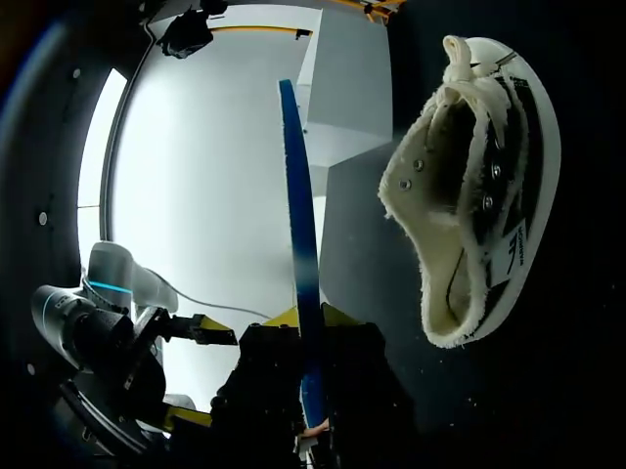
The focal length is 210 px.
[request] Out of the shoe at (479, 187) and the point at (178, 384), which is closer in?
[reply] The shoe at (479, 187)
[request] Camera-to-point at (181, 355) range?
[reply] ~134.1cm
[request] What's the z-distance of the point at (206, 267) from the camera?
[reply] ~146.3cm
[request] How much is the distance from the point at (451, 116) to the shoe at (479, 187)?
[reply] ~7.0cm
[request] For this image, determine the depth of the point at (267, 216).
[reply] ~148.7cm
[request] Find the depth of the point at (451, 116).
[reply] ~9.9cm
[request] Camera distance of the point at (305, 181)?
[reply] ~8.0cm
